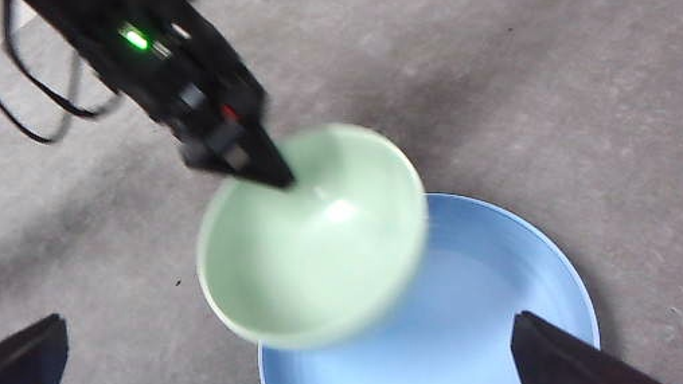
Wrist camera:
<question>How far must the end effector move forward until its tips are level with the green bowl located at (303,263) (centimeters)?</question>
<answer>23.2 cm forward.</answer>
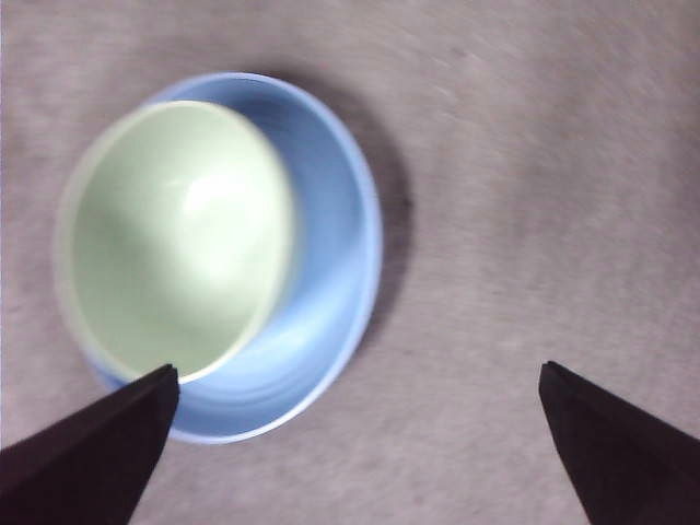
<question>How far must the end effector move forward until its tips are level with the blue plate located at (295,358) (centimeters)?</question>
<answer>13.6 cm forward.</answer>
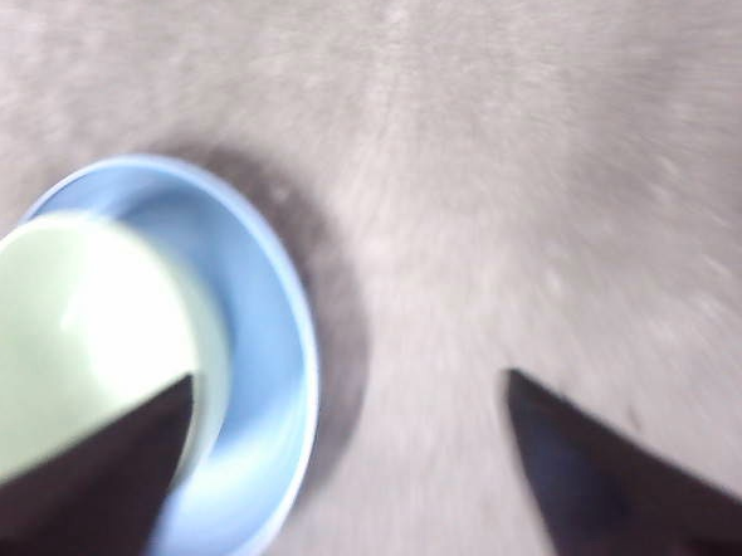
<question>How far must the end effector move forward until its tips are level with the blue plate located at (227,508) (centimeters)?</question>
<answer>9.6 cm forward.</answer>
